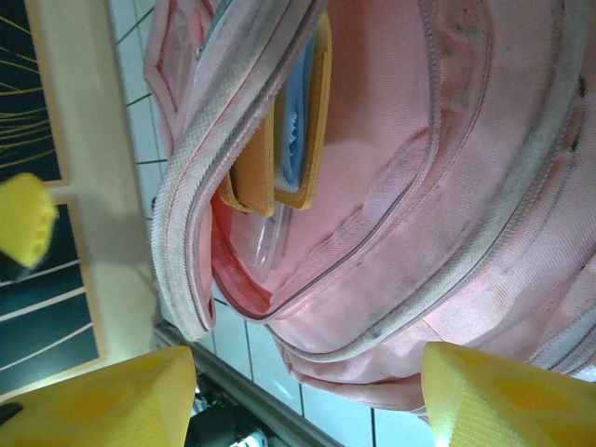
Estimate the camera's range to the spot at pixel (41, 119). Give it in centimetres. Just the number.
61.6

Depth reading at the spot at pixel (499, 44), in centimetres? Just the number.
12.0

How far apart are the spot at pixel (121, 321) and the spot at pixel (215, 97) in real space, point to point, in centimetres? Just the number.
74.2

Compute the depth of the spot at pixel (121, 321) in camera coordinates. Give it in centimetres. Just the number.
73.6

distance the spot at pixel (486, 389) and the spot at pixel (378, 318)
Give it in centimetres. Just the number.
10.7

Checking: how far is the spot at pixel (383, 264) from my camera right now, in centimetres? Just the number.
16.4

